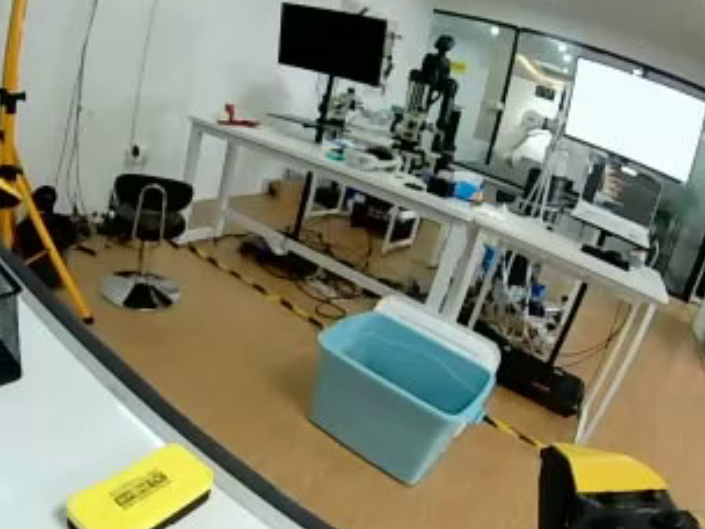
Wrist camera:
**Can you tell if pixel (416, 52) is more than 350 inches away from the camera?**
Nope

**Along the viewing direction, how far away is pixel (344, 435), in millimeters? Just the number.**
1539

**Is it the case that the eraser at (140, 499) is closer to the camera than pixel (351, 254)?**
Yep

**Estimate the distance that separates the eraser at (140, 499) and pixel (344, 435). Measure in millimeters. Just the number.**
1321

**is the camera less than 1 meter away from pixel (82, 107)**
Nope

